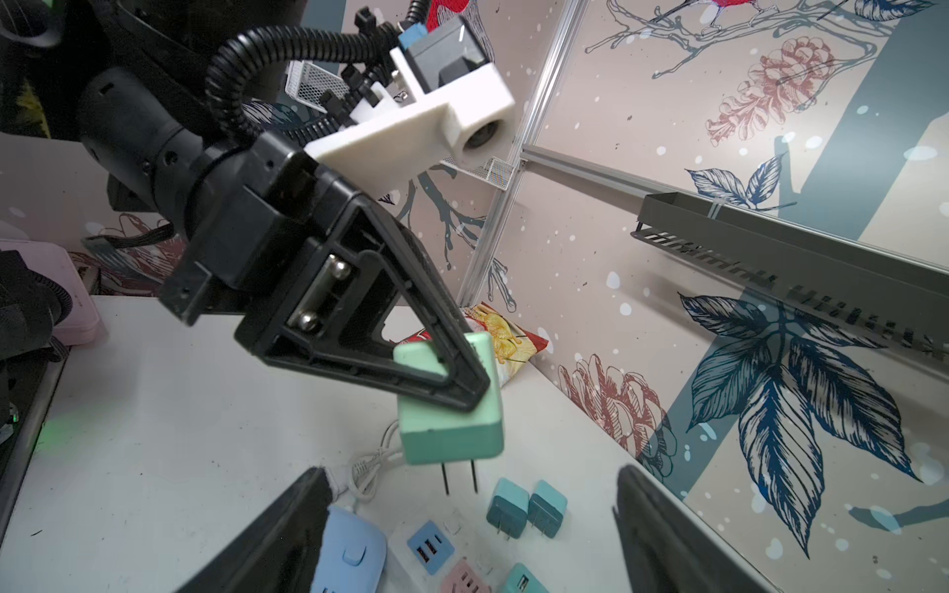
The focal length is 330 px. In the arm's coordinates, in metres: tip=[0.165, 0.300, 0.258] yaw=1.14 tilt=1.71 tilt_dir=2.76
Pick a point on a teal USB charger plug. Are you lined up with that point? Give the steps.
Teal USB charger plug: at (443, 435)
Where the gripper would land if lowered vertically: below the picture
Offset right in the picture ≈ -0.005 m
Offset up in the picture ≈ 0.031 m
Picture right, in the arm's axes = (cos(yaw), sin(yaw)) = (cos(1.14), sin(1.14)) = (0.418, 0.909)
Picture up, in the arm's axes = (-sin(yaw), cos(yaw)) = (-0.909, 0.418)
Move = offset right × picture right + offset up × picture up = -0.005 × (0.418, 0.909) + 0.031 × (-0.909, 0.418) = (-0.030, 0.008) m
Goal = tip + move = (0.165, 0.300) + (-0.030, 0.008) = (0.135, 0.308) m
Length of the move = √((-0.030)² + 0.008²) = 0.031 m
Lined up (within 0.02 m)? 0.031 ≥ 0.02, so no
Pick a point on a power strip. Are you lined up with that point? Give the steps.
Power strip: at (443, 559)
Where the gripper would land if lowered vertically: below the picture
Offset right in the picture ≈ 0.060 m
Offset up in the picture ≈ 0.138 m
Picture right, in the arm's axes = (cos(yaw), sin(yaw)) = (cos(1.14), sin(1.14)) = (0.418, 0.909)
Picture up, in the arm's axes = (-sin(yaw), cos(yaw)) = (-0.909, 0.418)
Move = offset right × picture right + offset up × picture up = 0.060 × (0.418, 0.909) + 0.138 × (-0.909, 0.418) = (-0.100, 0.112) m
Goal = tip + move = (0.165, 0.300) + (-0.100, 0.112) = (0.065, 0.412) m
Length of the move = √((-0.100)² + 0.112²) = 0.150 m
Lined up (within 0.02 m)? 0.150 ≥ 0.02, so no
